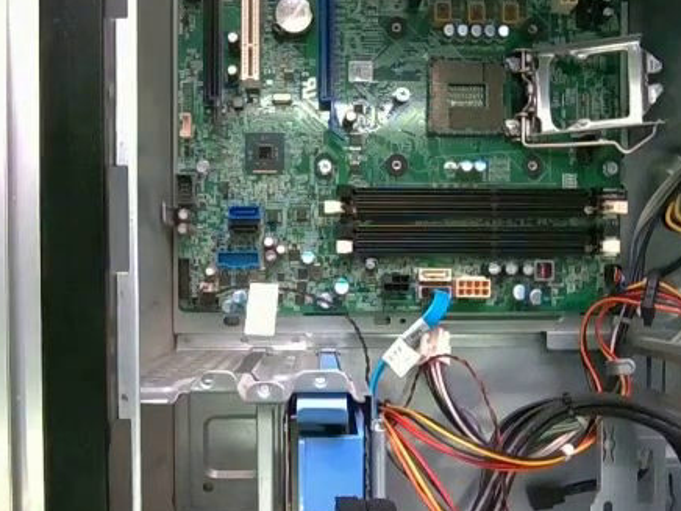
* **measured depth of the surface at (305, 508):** 19.5 cm
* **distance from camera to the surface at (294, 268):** 33.7 cm
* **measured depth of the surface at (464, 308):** 34.2 cm
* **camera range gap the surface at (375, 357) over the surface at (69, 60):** 16.6 cm
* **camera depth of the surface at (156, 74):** 31.1 cm
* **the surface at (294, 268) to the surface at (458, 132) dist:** 11.5 cm
